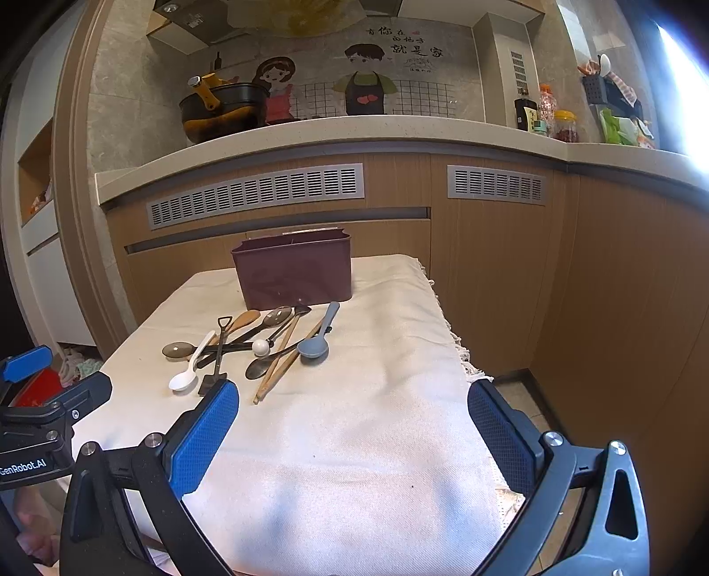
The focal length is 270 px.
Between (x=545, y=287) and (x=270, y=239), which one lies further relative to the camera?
(x=545, y=287)

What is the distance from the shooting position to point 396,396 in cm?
25.0

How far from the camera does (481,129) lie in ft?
1.545

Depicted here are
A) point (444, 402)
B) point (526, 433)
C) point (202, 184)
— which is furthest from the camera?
point (202, 184)

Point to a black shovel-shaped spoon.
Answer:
[212,382]

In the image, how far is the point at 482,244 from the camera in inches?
24.47

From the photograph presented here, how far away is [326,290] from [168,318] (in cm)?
30.8

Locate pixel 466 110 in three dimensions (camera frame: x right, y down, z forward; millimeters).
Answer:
(502, -839, 909)

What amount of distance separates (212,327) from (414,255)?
0.468m

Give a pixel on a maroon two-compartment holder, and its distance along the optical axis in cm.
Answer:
(295, 274), 41.6 cm

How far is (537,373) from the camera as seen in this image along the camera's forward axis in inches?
30.10

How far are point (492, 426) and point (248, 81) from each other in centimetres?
137.1

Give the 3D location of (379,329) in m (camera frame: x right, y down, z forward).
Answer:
(0.035, 0.038, 0.360)

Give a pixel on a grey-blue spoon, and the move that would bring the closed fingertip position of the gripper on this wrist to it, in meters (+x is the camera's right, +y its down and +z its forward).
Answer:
(314, 346), offset (-0.047, 0.018, 0.193)

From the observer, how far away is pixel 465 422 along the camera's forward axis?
210mm

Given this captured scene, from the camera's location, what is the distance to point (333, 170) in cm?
55.1

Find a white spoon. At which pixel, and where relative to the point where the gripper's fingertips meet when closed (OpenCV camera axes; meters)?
[185, 379], offset (-0.203, 0.058, 0.145)

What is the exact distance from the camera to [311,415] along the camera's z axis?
240mm

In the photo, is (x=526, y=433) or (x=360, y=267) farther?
(x=360, y=267)

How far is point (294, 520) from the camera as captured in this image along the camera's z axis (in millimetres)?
144

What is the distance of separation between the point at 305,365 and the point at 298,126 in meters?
0.481
